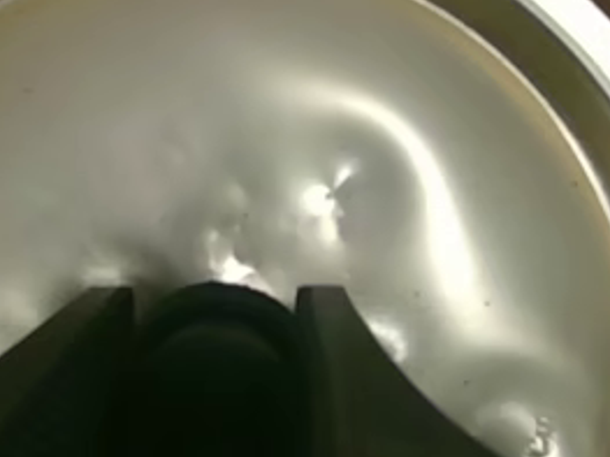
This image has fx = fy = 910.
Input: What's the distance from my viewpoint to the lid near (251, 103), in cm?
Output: Estimated at 14.5 cm.
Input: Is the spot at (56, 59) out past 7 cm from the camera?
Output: Yes
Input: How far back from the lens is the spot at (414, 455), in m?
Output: Its depth is about 0.082 m.
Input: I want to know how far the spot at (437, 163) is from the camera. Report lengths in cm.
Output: Somewhere near 14.8 cm.
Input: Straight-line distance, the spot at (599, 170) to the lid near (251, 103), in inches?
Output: Best guess: 2.3 in.
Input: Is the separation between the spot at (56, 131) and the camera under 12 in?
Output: Yes
